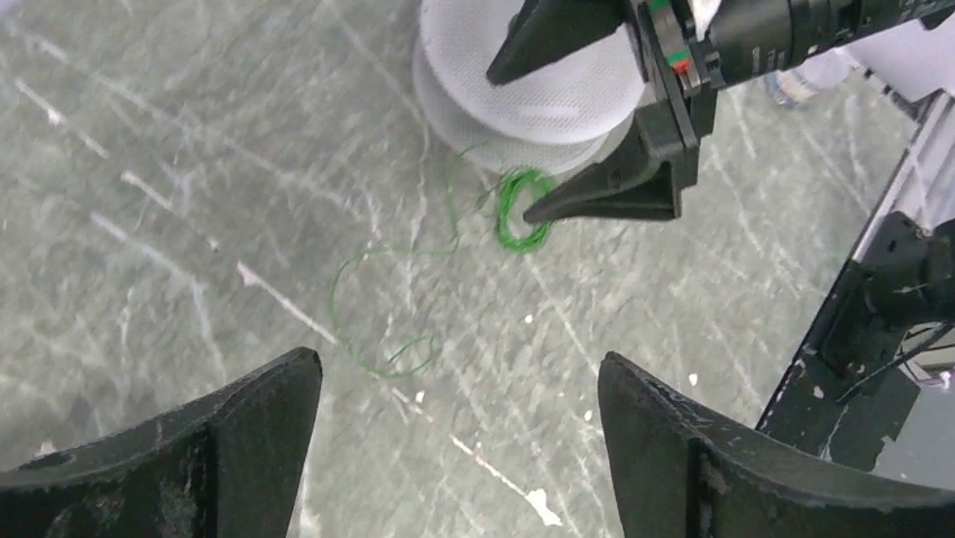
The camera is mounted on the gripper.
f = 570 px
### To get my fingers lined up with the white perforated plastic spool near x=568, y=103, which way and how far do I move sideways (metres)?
Right 0.075 metres.

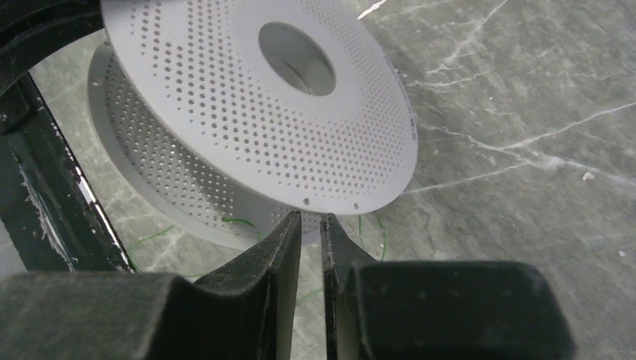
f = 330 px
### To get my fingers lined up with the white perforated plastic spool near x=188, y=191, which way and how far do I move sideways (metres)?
Left 0.070 metres.

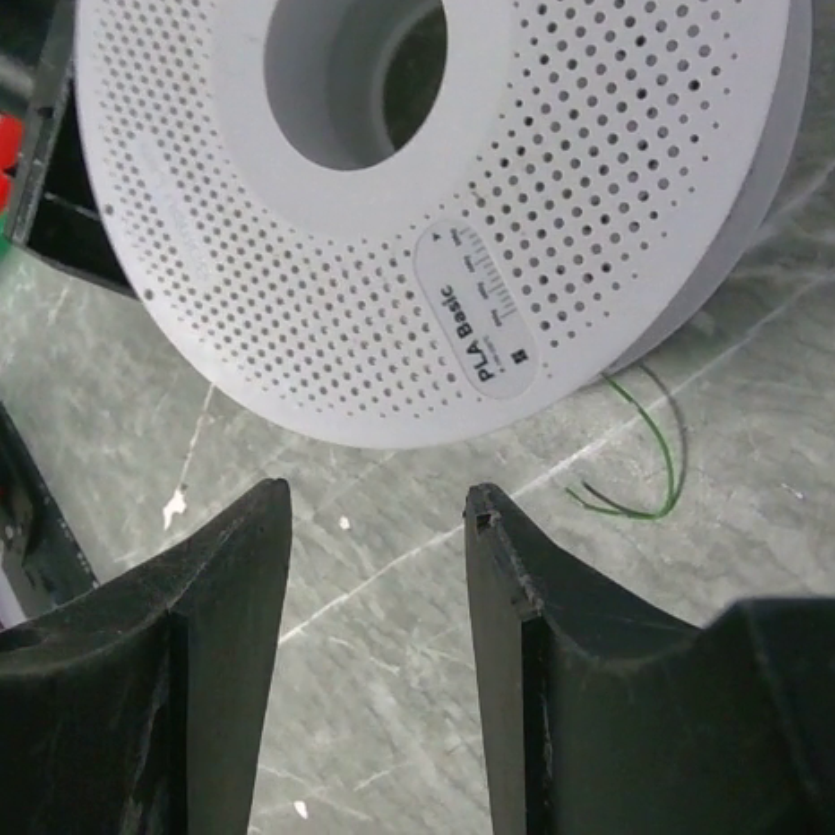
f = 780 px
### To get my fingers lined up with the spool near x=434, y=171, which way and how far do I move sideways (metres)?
Right 0.012 metres.

